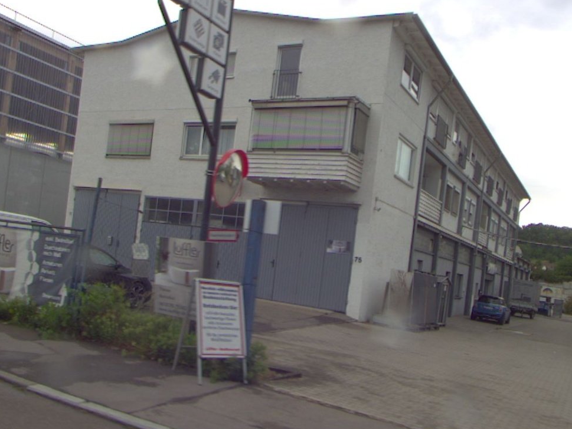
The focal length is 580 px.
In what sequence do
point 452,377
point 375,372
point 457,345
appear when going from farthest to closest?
point 457,345, point 452,377, point 375,372

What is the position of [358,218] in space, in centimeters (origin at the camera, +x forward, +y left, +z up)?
(1912, -236, -13)

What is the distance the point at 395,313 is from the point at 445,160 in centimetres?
989

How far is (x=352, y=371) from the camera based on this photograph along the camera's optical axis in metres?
9.27

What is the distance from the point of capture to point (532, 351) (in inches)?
729

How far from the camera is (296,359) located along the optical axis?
9.83 metres

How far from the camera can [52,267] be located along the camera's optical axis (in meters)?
8.75

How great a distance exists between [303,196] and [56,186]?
22.0 metres

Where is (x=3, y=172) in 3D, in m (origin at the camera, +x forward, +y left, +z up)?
(33.01, 16.16, 2.34)

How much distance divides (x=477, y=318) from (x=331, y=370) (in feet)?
87.7

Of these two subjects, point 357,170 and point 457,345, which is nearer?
point 457,345

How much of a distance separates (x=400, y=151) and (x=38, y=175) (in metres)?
23.2

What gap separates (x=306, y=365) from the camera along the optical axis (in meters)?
9.13

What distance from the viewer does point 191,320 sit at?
7.35 meters

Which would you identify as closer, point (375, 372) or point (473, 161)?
point (375, 372)

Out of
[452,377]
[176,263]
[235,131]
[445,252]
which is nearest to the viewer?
[176,263]

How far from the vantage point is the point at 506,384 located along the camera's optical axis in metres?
10.4

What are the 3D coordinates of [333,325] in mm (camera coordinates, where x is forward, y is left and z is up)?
(16705, -1384, -3098)

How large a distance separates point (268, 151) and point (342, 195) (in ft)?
9.26

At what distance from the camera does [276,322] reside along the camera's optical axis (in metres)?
15.5

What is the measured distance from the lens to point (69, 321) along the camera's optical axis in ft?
26.8

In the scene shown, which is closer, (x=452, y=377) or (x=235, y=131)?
(x=452, y=377)

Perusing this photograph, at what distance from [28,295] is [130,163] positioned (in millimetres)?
15627
